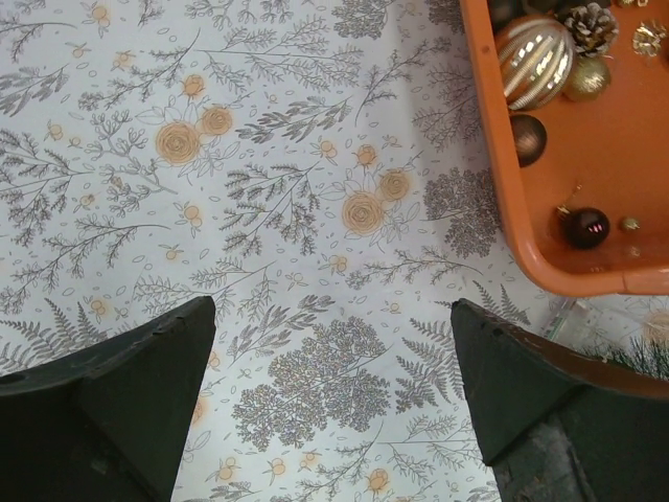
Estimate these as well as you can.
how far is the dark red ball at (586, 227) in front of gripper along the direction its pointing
6.5 in ahead.
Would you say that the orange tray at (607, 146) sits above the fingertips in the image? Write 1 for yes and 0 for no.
1.
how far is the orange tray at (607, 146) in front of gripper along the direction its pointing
10.0 in ahead.
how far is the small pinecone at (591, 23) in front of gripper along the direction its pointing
12.2 in ahead.
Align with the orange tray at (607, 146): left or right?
Pretty sure it's right.
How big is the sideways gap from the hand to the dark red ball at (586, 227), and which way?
Looks like 8.6 in right.
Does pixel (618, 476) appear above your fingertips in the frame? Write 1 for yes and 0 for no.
0.
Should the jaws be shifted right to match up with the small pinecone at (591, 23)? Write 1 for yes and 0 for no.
1
